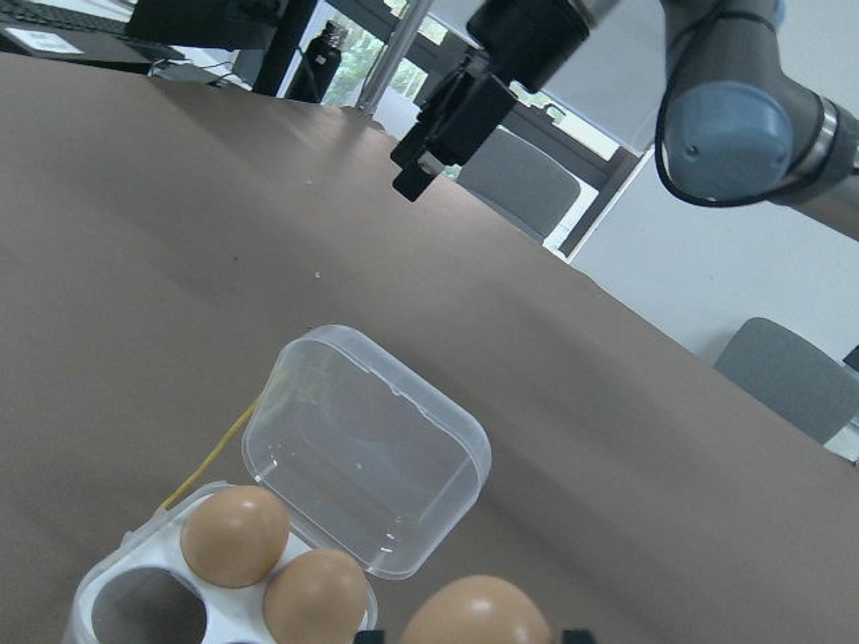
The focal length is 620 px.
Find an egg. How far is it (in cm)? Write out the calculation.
Location: (236, 530)
Opposite edges: (199, 506), (273, 564)
Apparent size = √((273 − 199)² + (564 − 506)²) = 94 px
Actual size ≈ 3.9 cm
Distance from the camera = focal length × actual size / apparent size = 620 × 3.9 / 94 = 25.7 cm
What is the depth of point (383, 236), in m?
0.79
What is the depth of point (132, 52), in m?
0.96
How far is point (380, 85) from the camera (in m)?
1.28
